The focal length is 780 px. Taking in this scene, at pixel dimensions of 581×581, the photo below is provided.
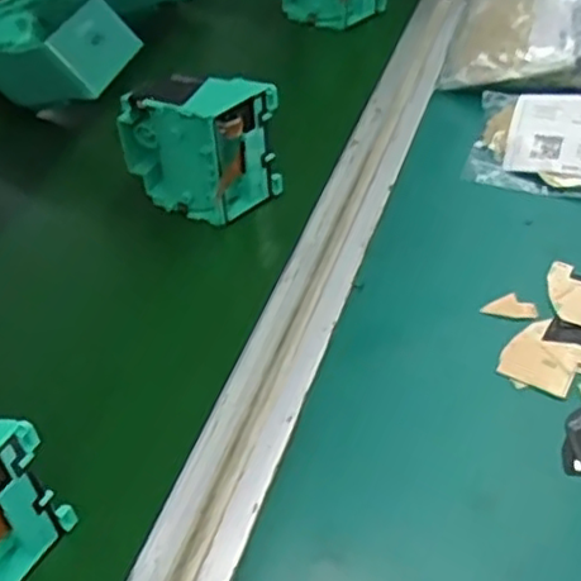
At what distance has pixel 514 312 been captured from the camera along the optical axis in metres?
0.377

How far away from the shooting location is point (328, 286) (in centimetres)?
39.6

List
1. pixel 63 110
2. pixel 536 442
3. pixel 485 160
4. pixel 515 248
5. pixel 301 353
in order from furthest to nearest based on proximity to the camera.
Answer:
pixel 63 110, pixel 485 160, pixel 515 248, pixel 301 353, pixel 536 442

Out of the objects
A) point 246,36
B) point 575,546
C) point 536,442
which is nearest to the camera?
point 575,546

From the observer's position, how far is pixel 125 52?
0.532 metres

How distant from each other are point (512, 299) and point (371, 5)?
0.310m

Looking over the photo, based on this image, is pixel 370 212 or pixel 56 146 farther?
pixel 56 146

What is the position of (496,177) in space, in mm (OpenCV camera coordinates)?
(117, -64, 443)

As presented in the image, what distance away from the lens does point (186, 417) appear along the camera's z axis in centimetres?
49.3

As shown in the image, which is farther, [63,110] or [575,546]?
[63,110]

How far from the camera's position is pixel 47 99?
0.514 metres

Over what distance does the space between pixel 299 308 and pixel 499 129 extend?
17.7 centimetres

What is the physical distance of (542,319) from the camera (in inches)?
14.68

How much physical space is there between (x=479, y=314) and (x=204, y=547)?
17.1 cm

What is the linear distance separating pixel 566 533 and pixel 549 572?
0.69 inches

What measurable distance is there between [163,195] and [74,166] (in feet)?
0.434

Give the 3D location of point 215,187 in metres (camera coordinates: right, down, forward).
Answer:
(-0.041, -0.056, 0.423)

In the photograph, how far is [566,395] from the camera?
0.341 m

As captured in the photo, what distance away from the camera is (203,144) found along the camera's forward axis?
0.402 meters

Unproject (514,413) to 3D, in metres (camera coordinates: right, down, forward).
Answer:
(0.098, 0.054, 0.341)

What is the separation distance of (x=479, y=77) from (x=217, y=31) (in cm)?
22.7

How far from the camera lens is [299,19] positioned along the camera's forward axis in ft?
1.968

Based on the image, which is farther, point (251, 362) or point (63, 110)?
point (63, 110)
